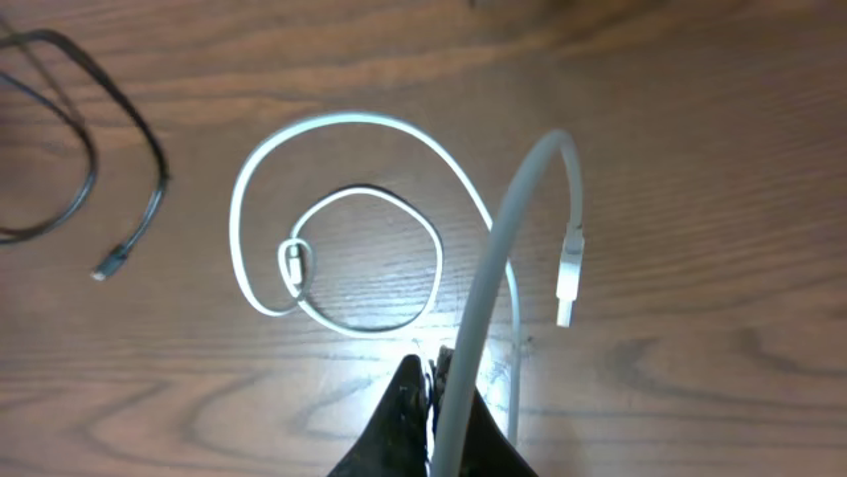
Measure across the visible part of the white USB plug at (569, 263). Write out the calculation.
Real size ≈ 6.6 cm
Endpoints: (561, 326), (575, 227)
Size in pixels = √((575 - 561)² + (326 - 227)²) = 100 px
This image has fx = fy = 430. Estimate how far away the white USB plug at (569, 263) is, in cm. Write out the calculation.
Distance from the camera = focal length · real size / size in pixels = 430 · 6.6 / 100 = 28.4 cm
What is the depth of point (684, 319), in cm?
26.9
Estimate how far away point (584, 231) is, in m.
0.266
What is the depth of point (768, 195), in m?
0.248
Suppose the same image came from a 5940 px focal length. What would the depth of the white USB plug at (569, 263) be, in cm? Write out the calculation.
Distance from the camera = focal length · real size / size in pixels = 5940 · 6.6 / 100 = 392.0 cm
